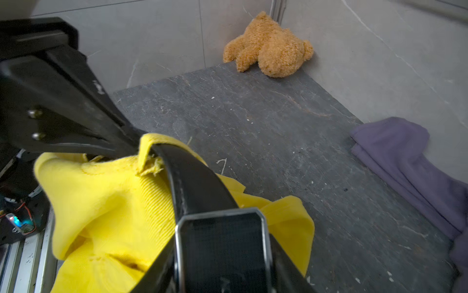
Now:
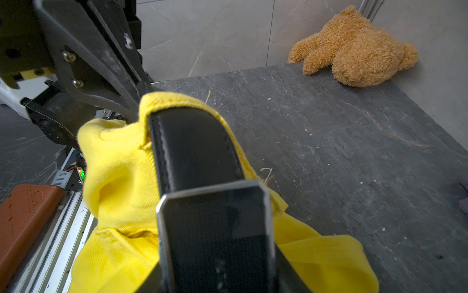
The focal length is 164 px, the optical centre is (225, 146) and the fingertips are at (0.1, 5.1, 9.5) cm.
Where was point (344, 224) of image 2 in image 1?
[287, 187]
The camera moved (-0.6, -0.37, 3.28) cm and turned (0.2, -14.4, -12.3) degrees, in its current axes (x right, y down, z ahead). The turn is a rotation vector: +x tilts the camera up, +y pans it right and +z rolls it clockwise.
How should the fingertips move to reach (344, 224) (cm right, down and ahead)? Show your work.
Match in image 1: (287, 187)
Lens distortion: small, but non-square pixels can throw off triangulation
Depth by eye ≈ 26.0 cm
Right of the camera ≈ 18.9 cm
Down from the camera ≈ 11.6 cm
From the fingertips = (right, down, depth) - fingertips = (18.9, 11.6, 26.0) - (0.1, 5.1, 9.5) = (18.8, 6.5, 16.5) cm
Between the fingers? no
